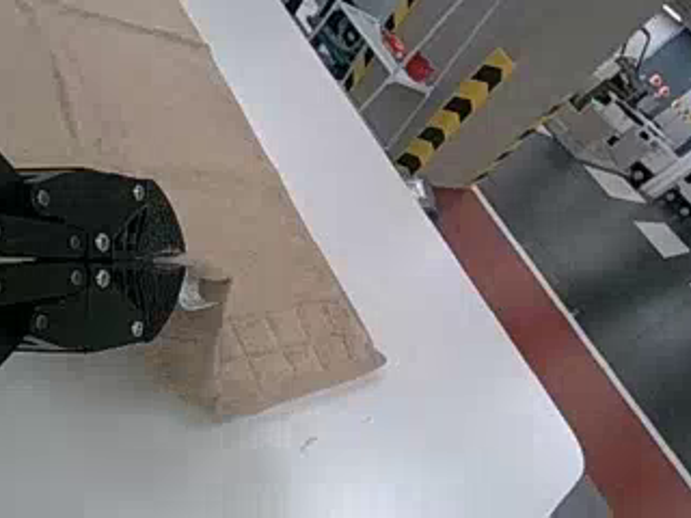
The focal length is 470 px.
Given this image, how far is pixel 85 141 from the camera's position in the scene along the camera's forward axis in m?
0.358

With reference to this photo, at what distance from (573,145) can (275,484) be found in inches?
267.52

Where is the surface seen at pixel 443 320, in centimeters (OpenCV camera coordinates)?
(10.3, 6.4, 49.3)

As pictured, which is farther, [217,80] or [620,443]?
[620,443]

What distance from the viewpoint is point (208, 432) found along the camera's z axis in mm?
285

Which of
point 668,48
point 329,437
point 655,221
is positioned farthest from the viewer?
point 668,48

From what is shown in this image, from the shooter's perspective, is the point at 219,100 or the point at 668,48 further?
the point at 668,48

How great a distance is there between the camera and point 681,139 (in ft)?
36.280

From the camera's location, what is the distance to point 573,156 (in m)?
6.106

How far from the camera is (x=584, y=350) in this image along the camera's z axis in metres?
2.723

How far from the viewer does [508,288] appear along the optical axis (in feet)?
8.689

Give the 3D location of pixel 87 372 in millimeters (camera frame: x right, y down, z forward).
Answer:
(-148, 65, 267)

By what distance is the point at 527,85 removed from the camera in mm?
2305

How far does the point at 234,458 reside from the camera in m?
0.285

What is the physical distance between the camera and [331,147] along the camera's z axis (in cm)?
57.5

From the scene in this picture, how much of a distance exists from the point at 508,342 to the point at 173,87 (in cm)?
45.2

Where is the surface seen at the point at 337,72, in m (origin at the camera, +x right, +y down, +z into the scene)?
(-0.046, -1.112, 2.779)

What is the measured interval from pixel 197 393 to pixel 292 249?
0.170m

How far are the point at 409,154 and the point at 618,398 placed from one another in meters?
1.788

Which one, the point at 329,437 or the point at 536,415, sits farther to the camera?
the point at 536,415

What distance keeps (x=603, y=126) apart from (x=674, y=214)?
360.6cm

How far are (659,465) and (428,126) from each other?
2113 mm

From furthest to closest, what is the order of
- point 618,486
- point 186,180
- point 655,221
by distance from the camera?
1. point 655,221
2. point 618,486
3. point 186,180
